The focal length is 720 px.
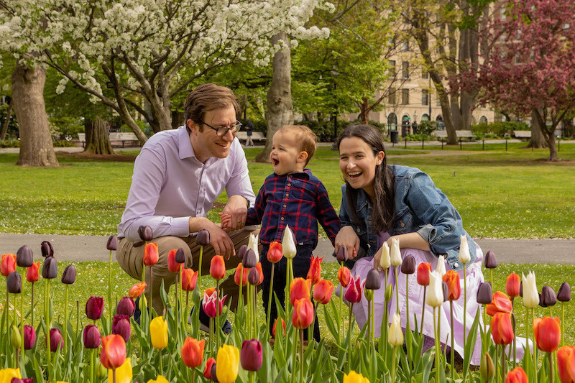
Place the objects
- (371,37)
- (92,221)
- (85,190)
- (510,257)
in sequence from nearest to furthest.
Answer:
(510,257) → (92,221) → (85,190) → (371,37)

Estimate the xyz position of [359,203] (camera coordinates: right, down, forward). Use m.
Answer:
(0.41, 0.07, 4.08)

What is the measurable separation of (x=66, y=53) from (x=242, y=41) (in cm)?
273

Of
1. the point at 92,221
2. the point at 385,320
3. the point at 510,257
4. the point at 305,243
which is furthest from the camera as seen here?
the point at 92,221

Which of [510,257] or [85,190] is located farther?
[85,190]

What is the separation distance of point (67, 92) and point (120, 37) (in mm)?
15375

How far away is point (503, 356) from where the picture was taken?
2043 millimetres

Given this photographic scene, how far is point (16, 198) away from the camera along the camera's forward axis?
1329cm

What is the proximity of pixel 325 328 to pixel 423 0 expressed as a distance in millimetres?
28450

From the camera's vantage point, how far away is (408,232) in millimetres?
4031

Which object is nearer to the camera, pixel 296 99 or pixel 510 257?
pixel 510 257

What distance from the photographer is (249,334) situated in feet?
8.63

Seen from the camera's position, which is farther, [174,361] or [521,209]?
[521,209]

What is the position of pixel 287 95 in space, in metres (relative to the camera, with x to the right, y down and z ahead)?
(0.01, -2.60, 19.56)

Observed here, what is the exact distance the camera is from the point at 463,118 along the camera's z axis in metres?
42.6

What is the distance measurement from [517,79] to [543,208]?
12.7 m

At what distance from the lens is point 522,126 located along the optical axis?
5306 centimetres

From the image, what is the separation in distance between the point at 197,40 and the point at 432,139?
117 feet

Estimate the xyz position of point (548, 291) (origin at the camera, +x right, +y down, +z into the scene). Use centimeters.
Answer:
(83, 32, 228)

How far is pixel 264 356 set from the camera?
89.9 inches

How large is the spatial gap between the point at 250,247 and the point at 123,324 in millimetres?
572

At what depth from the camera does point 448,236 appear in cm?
383

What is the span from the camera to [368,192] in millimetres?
4051
